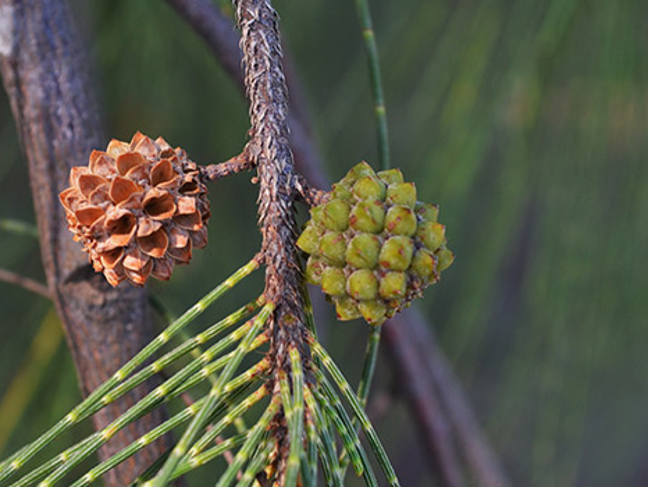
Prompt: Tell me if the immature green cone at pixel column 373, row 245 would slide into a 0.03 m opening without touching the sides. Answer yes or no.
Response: yes

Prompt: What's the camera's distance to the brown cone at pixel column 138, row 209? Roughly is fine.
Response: That's 0.09 m.

